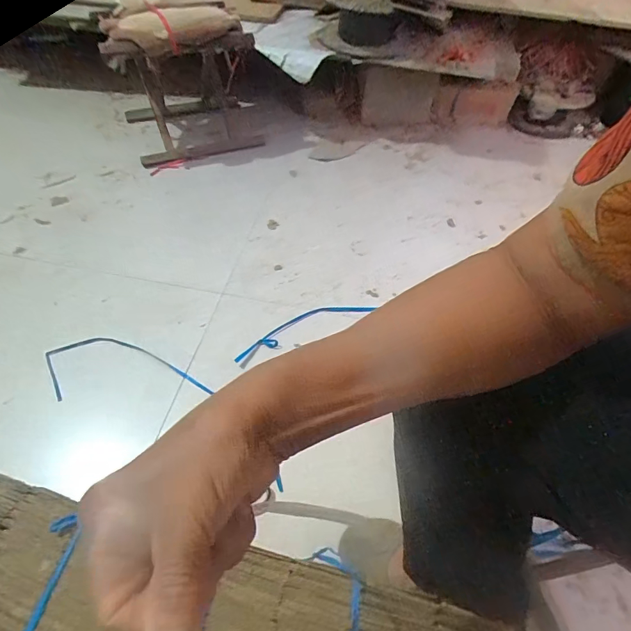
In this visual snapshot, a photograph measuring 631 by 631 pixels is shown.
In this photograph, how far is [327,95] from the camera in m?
1.135

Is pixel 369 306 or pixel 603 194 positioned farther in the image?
pixel 369 306

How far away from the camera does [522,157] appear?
1.218m

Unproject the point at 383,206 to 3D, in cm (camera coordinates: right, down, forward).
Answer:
(17.7, -28.3, 103.4)

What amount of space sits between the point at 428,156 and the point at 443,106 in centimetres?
20.8

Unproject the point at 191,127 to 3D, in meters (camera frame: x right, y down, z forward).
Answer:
(-0.379, -0.572, 1.214)

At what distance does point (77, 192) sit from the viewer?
1.000 metres

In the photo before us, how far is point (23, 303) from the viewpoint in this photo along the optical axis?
30.59 inches

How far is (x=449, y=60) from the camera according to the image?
1.096 m

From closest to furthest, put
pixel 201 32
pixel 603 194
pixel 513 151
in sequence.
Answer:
pixel 603 194 < pixel 201 32 < pixel 513 151

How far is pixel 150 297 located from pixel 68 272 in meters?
0.199

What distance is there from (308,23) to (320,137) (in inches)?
11.65

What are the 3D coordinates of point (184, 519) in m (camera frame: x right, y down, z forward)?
(-0.053, 0.083, 0.162)

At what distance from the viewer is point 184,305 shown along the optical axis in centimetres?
80.1

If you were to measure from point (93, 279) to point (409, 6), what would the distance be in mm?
999

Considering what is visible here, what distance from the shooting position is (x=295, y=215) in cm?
100.6

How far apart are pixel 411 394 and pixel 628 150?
15.9 centimetres

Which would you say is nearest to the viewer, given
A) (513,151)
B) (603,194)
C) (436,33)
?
(603,194)

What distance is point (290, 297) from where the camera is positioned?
0.840 m

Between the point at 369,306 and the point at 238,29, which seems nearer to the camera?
the point at 369,306

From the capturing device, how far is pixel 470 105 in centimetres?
129.1

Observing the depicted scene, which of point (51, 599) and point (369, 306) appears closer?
point (51, 599)

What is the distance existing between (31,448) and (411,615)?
2.112 ft
